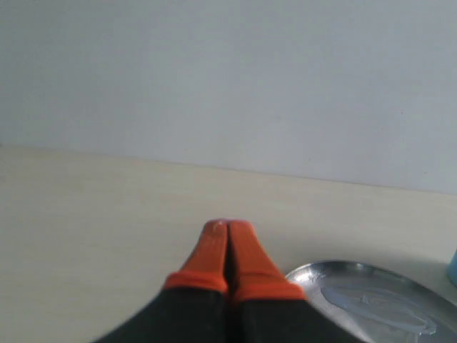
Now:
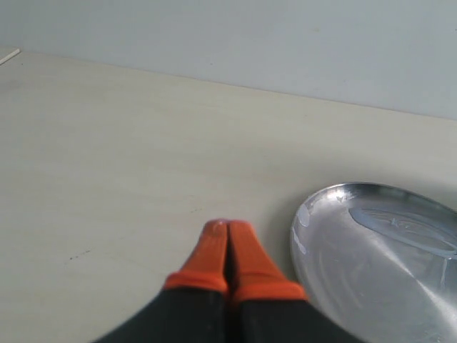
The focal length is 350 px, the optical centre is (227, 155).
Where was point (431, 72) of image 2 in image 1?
[385, 148]
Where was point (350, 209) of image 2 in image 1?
[322, 289]
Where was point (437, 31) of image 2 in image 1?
[384, 112]
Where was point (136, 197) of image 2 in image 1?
[110, 292]
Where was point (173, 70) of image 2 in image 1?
[148, 155]
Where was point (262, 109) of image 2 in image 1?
[234, 189]
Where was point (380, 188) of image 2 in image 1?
[347, 264]
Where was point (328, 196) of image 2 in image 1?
[301, 276]
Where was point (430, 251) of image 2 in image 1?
[401, 328]
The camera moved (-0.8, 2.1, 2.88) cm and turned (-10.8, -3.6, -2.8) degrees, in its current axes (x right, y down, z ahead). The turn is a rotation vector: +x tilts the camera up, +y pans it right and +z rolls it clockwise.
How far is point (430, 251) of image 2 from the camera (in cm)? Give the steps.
Same point in image 1: (401, 328)
Lens distortion: small
Without the rotation = (401, 328) rotated by (10.8, 3.6, 2.8) degrees = (408, 264)
Parallax in x = 408 − 430 = -22 px
Pixels from centre = 408 − 227 = 181 px
Depth = (focal length × move right − pixels from centre × move ahead) / parallax = (350 × (-0.8) − 181 × 2.88) / (-22) = (-280 − 521.28) / (-22) = -801.28 / (-22) = 36.4 cm
